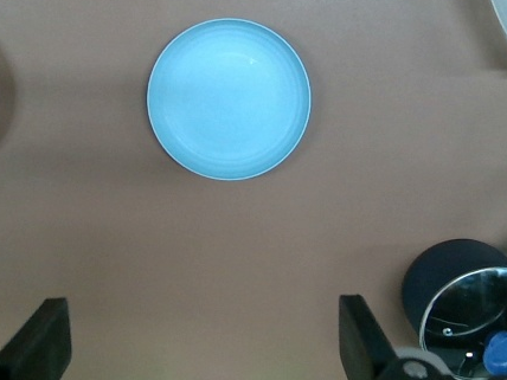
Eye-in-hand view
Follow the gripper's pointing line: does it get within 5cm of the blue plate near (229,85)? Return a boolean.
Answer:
false
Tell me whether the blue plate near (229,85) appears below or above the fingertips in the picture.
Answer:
above
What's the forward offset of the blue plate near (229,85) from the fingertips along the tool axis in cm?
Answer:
approximately 41cm
